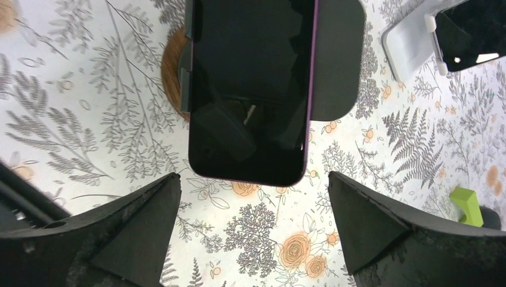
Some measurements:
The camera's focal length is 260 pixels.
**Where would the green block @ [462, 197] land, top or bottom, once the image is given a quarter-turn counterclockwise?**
top

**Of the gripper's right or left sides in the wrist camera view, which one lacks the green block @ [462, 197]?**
left

